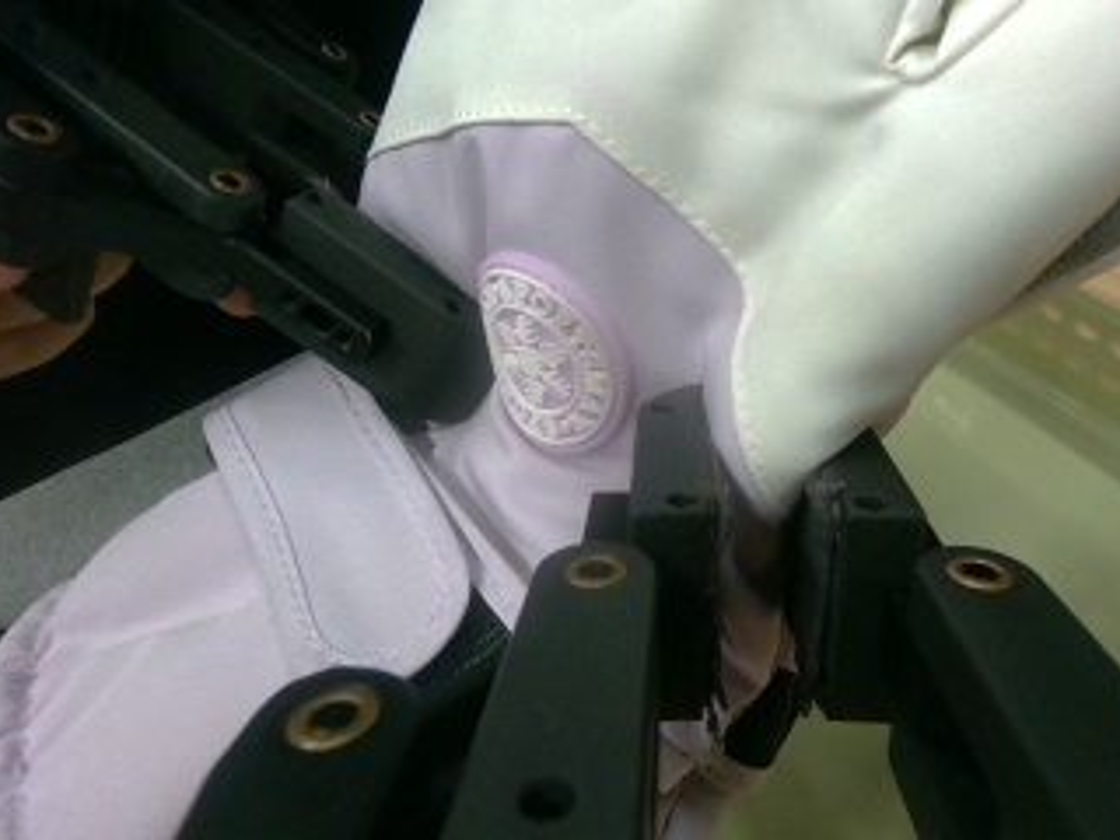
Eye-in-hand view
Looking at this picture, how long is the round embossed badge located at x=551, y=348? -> about 28 millimeters
